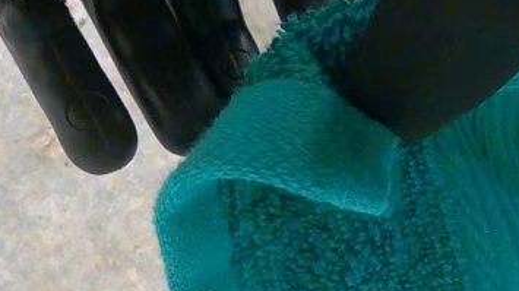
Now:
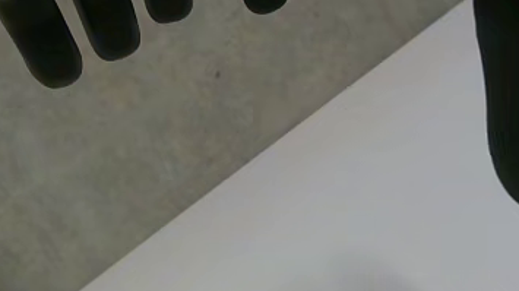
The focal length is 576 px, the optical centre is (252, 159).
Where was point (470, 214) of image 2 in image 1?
out of view
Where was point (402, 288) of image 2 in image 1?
out of view
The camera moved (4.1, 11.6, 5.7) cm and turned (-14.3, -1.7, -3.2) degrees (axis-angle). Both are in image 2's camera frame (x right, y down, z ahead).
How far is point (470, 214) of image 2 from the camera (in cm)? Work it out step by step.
Same point in image 1: out of view, so can't triangulate
Estimated depth ~ 30.9 cm
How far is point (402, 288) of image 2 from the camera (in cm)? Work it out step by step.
Same point in image 1: out of view, so can't triangulate
Estimated depth ~ 29.4 cm
